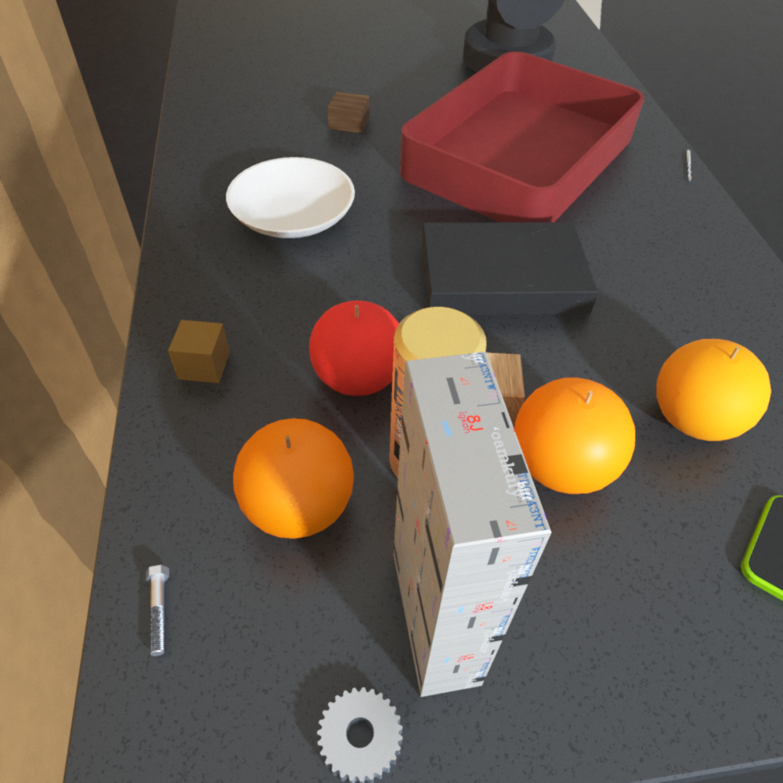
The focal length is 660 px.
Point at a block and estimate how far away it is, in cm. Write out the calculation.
Pixel: (348, 112)
Opposite edges: (328, 109), (369, 115)
Span in pixels = √((369 - 328)² + (115 - 109)²) = 41 px
True span ≈ 4.7 cm
Distance from the camera = focal length · true span / span in pixels = 660 · 4.7 / 41 = 75.7 cm
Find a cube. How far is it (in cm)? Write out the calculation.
Pixel: (199, 351)
Opposite edges: (196, 381), (201, 321)
Span in pixels = √((201 - 196)² + (381 - 321)²) = 60 px
True span ≈ 4.7 cm
Distance from the camera = focal length · true span / span in pixels = 660 · 4.7 / 60 = 51.7 cm
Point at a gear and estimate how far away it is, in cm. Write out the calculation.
Pixel: (369, 755)
Opposite edges: (318, 735), (399, 735)
Span in pixels = 399 - 318 = 81 px
True span ≈ 4.4 cm
Distance from the camera = focal length · true span / span in pixels = 660 · 4.4 / 81 = 35.9 cm
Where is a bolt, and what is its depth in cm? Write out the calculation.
Pixel: (156, 607)
Opposite edges: (157, 565), (157, 655)
Span in pixels = 655 - 565 = 90 px
True span ≈ 5.4 cm
Distance from the camera = focal length · true span / span in pixels = 660 · 5.4 / 90 = 39.6 cm
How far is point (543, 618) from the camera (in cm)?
41.1
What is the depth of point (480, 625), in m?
0.30
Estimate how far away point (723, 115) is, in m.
2.70
